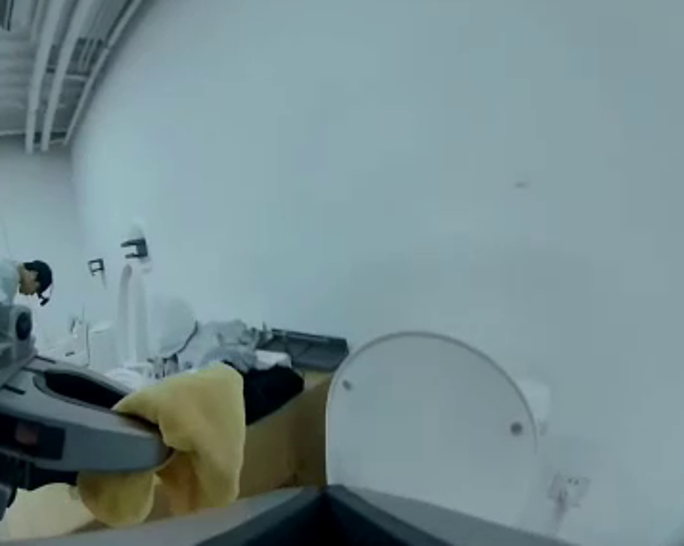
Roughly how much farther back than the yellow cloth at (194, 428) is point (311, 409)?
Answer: ~47.0 cm.
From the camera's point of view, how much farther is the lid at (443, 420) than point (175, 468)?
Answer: ~24.8 cm.
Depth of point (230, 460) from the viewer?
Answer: ~12.0 cm.
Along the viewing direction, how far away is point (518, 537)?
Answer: ~4.8 cm.
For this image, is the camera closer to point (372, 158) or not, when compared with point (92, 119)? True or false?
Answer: True.
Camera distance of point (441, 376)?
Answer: ~37.6 cm.
